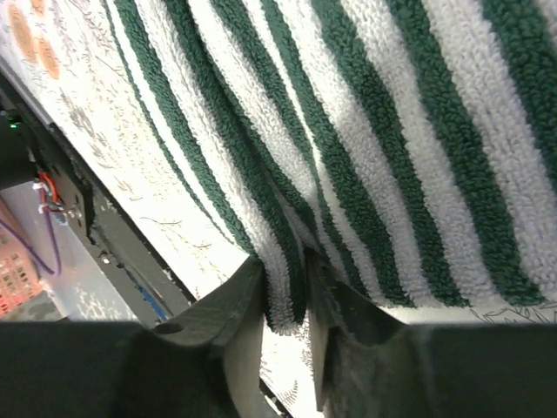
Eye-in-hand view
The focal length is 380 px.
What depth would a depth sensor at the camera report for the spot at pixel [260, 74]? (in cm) The spot at pixel [260, 74] sits 11.0cm from the camera.
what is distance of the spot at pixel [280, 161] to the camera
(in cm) Looking through the camera, the spot at pixel [280, 161] is about 12.4cm away.
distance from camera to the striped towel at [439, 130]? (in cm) The striped towel at [439, 130] sits 8.5cm from the camera.
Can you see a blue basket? no
